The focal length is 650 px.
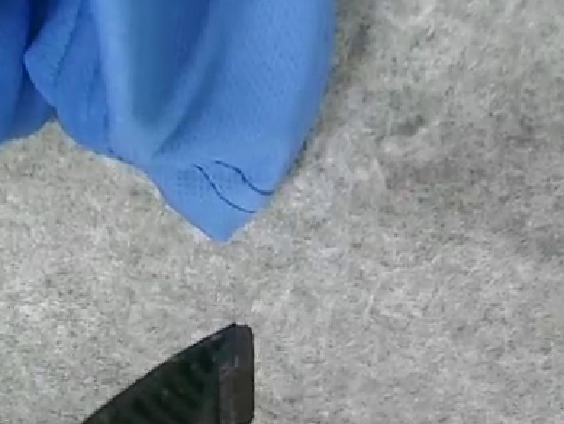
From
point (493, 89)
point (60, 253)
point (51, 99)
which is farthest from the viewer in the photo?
point (60, 253)

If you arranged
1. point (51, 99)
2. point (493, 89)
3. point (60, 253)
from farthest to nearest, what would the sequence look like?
point (60, 253) → point (493, 89) → point (51, 99)

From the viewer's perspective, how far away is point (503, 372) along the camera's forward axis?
19.4 centimetres

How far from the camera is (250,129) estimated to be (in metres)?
0.133

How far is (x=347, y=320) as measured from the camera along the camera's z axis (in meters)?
0.188

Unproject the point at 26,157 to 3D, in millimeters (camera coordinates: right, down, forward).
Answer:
(-66, -14, 172)

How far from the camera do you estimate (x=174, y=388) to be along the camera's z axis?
0.108 metres

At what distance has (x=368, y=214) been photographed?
0.175 meters

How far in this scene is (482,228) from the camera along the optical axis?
0.176 m

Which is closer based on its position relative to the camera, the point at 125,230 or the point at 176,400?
the point at 176,400

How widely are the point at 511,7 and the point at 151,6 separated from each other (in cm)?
9.1

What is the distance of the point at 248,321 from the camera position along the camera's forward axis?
0.190 m

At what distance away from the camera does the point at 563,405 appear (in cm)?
19.8

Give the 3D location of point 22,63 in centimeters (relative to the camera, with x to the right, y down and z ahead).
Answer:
(-5.1, -2.9, 13.2)

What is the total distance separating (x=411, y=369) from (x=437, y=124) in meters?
0.075

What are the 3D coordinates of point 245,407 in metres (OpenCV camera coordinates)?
(-0.007, 0.037, 0.121)

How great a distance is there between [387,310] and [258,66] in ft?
0.291

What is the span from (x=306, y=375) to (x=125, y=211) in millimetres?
73

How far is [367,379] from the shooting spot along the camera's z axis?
0.644ft

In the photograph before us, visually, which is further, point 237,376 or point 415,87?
point 415,87

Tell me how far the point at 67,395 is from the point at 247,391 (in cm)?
10.3

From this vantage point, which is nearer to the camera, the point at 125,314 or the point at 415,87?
the point at 415,87

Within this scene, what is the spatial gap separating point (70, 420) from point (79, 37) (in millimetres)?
130
